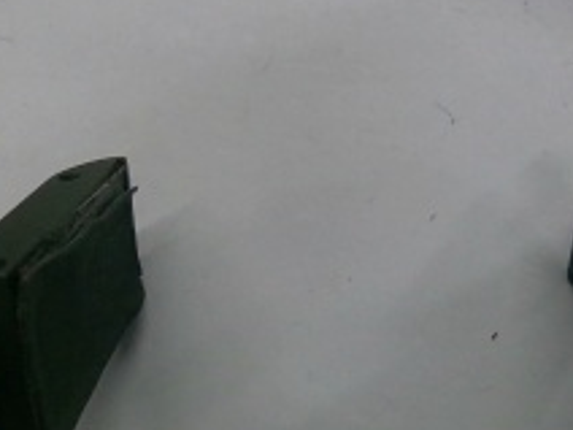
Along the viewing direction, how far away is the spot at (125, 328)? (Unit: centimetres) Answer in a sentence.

Its depth is about 9.9 cm.

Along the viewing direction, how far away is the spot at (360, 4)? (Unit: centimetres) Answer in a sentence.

Its depth is about 13.2 cm.

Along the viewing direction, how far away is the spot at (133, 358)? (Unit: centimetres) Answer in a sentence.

Its depth is about 10.1 cm.

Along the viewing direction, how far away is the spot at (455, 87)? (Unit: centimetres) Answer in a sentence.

Its depth is about 12.1 cm.

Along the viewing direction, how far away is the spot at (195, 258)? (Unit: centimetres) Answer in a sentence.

Its depth is about 10.9 cm.

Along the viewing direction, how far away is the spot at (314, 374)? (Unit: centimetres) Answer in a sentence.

Its depth is about 9.9 cm.

